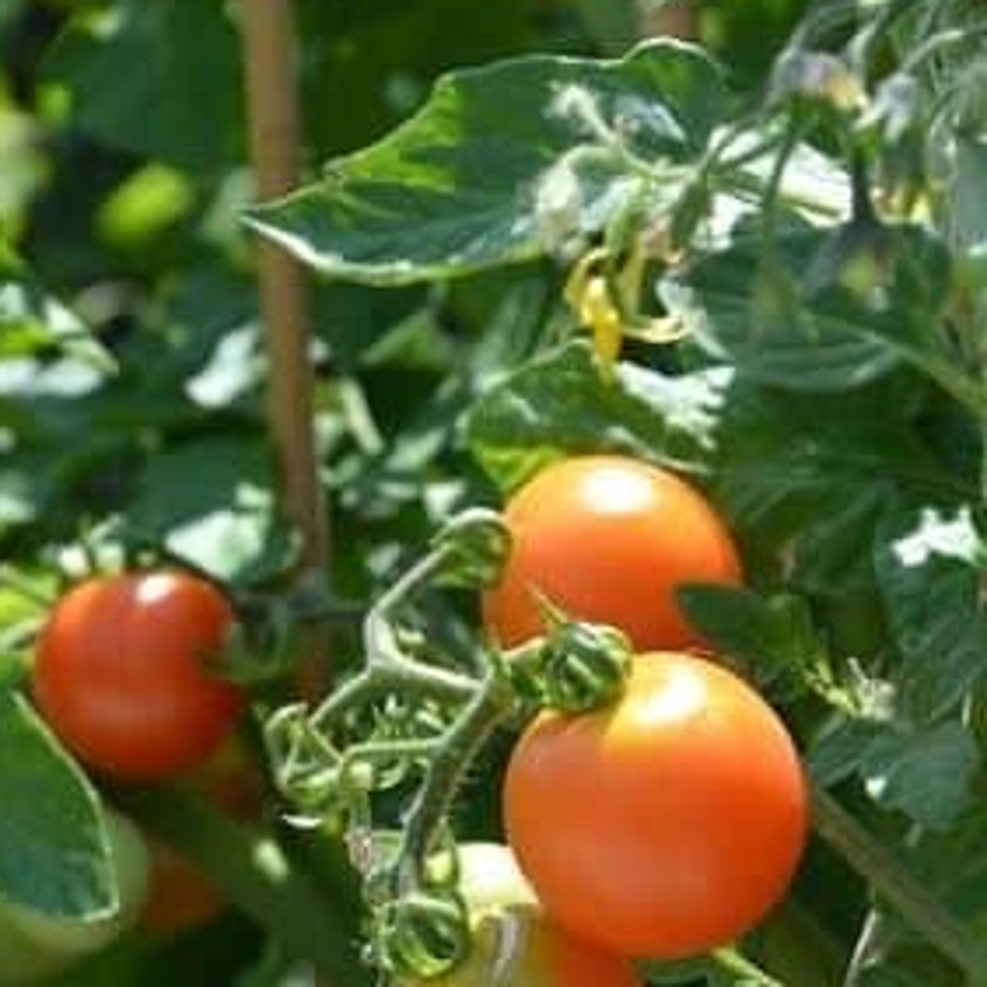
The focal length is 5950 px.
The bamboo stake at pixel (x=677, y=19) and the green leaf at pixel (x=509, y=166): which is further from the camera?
bamboo stake
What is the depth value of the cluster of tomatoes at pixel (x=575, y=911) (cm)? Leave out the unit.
110.2
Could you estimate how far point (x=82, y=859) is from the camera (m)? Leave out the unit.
1.271
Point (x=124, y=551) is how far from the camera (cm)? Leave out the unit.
142.7
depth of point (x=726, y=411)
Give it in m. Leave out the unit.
1.220
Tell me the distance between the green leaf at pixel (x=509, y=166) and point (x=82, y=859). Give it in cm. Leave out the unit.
19.6
